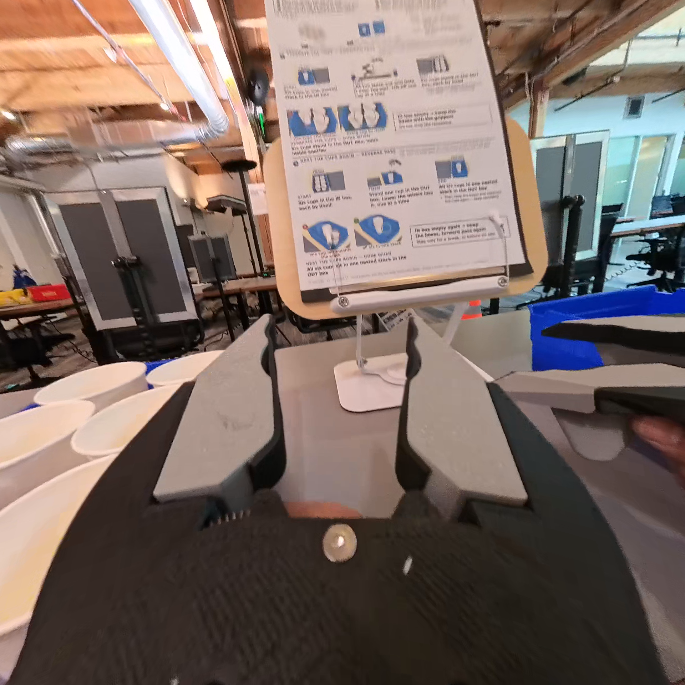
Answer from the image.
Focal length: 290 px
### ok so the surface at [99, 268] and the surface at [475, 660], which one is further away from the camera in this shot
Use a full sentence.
Of the surface at [99, 268] and the surface at [475, 660], the one with the larger depth is the surface at [99, 268].

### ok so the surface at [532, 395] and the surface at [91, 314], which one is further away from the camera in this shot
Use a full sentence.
Of the surface at [532, 395] and the surface at [91, 314], the one with the larger depth is the surface at [91, 314].

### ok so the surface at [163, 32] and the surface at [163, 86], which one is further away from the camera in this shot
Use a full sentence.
Of the surface at [163, 32] and the surface at [163, 86], the one with the larger depth is the surface at [163, 86].

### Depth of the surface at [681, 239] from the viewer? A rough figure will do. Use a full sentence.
The surface at [681, 239] appears at a camera distance of 2.64 m.

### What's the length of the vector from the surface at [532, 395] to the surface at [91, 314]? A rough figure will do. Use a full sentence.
The distance from the surface at [532, 395] to the surface at [91, 314] is 0.90 m.

